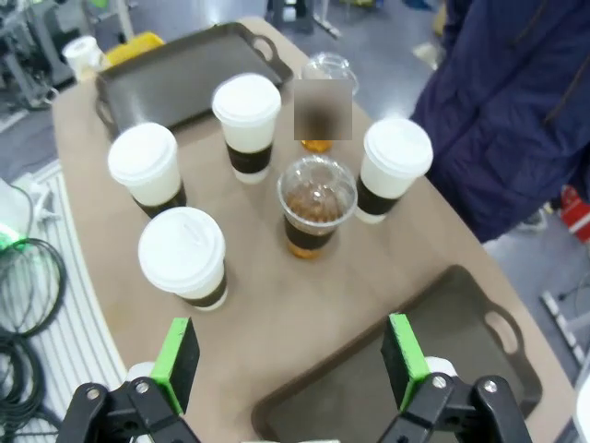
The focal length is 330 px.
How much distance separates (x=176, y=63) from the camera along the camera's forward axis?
26.44 inches

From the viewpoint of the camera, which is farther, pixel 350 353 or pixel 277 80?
pixel 277 80

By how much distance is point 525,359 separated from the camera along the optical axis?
1.369 ft

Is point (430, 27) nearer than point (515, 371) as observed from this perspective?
No

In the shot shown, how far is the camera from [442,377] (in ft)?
0.296

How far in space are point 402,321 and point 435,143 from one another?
21.86 inches

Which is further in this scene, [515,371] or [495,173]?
[495,173]

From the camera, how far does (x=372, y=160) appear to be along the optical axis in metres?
0.399

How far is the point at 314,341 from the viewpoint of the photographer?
44.4 centimetres

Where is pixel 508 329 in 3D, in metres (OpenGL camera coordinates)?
(0.352, -0.166, -0.458)

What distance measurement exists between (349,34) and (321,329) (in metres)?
2.389

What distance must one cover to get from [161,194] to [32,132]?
2.025 m

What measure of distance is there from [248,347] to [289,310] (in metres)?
0.078

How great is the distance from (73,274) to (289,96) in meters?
0.589

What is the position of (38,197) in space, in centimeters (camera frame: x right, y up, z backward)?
(-62.4, 8.0, -63.5)

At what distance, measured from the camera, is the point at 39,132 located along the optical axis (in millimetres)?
1606

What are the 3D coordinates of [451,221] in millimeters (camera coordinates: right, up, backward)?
(275, 14, -548)

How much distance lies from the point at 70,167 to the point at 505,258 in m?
1.862

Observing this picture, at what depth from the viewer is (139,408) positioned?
0.078m

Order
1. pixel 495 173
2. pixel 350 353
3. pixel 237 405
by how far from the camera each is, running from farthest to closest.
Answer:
pixel 495 173 > pixel 350 353 > pixel 237 405

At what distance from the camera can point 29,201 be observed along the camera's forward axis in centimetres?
62.6

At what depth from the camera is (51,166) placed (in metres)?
0.697

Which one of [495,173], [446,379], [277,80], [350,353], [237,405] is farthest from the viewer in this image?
[277,80]
